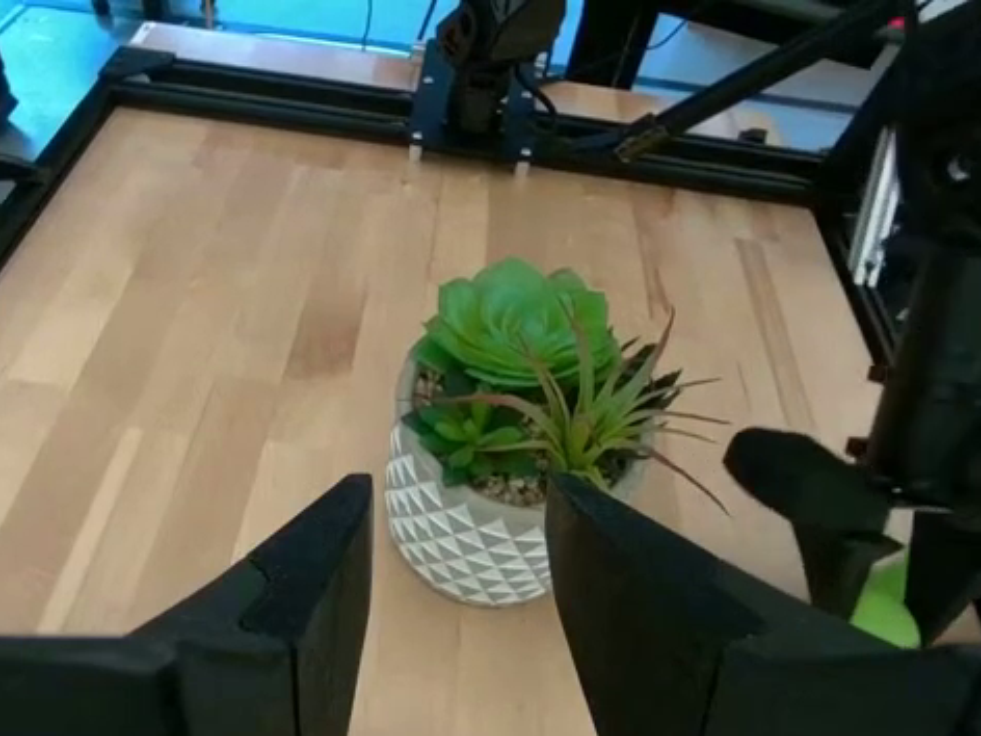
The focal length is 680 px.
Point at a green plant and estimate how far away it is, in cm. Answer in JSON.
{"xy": [501, 323], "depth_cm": 32.6}
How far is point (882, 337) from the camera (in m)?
0.571
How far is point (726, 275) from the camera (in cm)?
60.8
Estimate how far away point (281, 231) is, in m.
0.588
